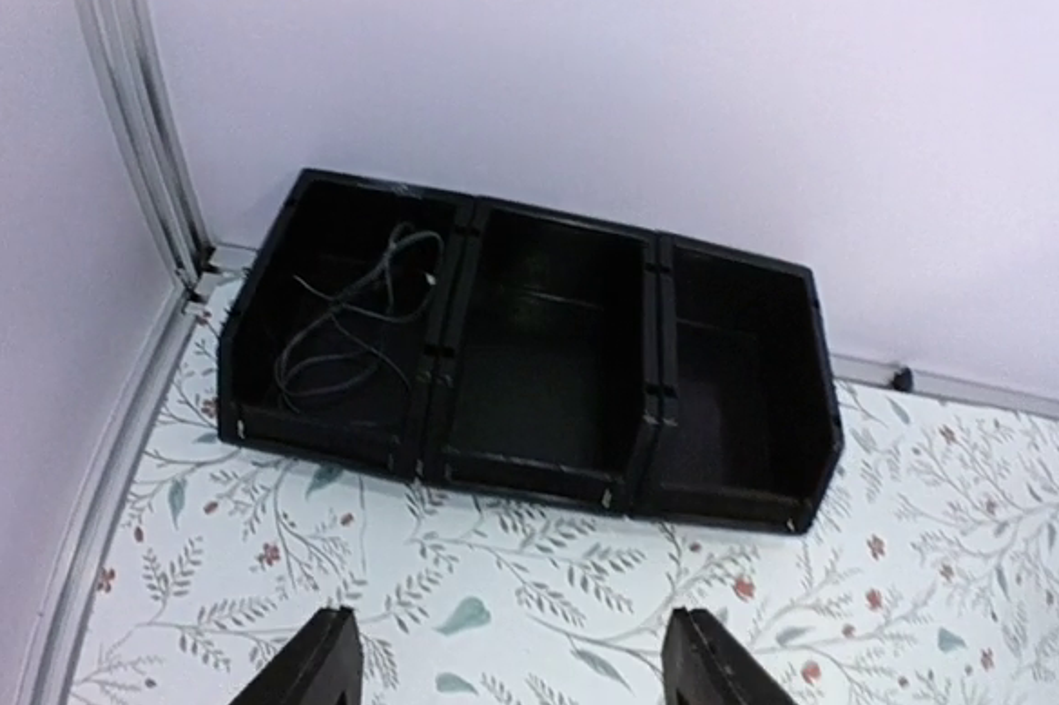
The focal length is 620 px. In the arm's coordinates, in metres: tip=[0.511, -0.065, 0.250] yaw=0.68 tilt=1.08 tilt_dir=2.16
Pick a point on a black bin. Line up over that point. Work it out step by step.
Black bin: pixel (735, 501)
Going straight down, the gripper lands at: (441, 689)
Gap right in the image ~ 0.166 m
Gap up in the image ~ 0.101 m
Image right, in the arm's axes = (cos(yaw), sin(yaw)) = (cos(0.68), sin(0.68)) = (0.778, 0.629)
Image up, in the arm's axes = (-sin(yaw), cos(yaw)) = (-0.629, 0.778)
Move = gap right * image right + gap up * image up = 0.166 * (0.778, 0.629) + 0.101 * (-0.629, 0.778) = (0.066, 0.183) m
Goal = tip + move = (0.511, -0.065) + (0.066, 0.183) = (0.577, 0.118) m
Length of the move = sqrt(0.066**2 + 0.183**2) = 0.195 m
Lined up to begin with (within 0.02 m)? 0.195 >= 0.02, so no
